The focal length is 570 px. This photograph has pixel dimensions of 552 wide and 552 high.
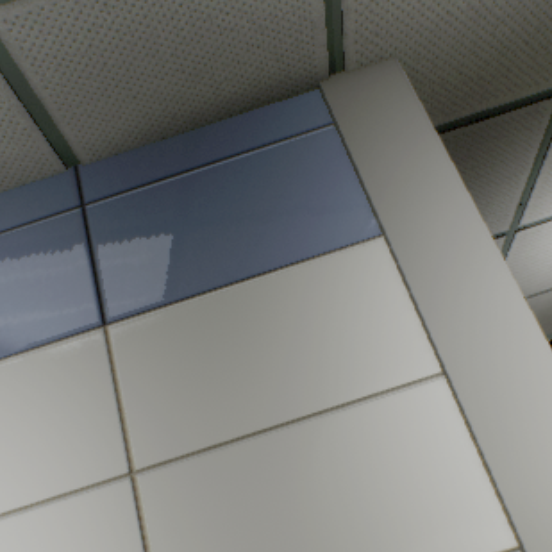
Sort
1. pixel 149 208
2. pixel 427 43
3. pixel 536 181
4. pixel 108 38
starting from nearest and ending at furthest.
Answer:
pixel 108 38 → pixel 149 208 → pixel 427 43 → pixel 536 181

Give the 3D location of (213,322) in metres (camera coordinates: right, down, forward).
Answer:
(-0.19, 0.16, 1.78)

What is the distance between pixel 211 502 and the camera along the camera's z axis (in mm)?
1483

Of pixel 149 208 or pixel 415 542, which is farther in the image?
pixel 149 208

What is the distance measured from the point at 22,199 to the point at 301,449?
4.56 feet

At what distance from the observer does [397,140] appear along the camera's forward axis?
2.02 metres

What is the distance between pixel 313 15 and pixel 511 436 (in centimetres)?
144

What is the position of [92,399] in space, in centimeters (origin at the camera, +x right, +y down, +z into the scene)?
(-56, 38, 170)

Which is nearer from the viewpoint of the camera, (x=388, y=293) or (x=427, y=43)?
(x=388, y=293)

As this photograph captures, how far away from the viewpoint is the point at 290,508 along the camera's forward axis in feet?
4.74

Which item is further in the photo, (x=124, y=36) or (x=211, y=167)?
(x=211, y=167)

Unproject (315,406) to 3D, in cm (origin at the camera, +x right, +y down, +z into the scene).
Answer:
(11, 38, 159)

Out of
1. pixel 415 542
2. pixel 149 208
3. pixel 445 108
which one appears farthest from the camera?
pixel 445 108

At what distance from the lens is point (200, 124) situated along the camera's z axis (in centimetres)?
221

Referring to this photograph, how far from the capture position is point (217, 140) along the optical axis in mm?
2178

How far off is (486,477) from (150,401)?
973mm

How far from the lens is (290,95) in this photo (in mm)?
2223

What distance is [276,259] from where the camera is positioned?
1871mm

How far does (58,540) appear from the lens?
1489 millimetres

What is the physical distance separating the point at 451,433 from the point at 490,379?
0.18 m

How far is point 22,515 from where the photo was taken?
154 centimetres

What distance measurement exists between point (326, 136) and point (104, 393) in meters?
1.15

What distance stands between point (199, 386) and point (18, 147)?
42.0 inches
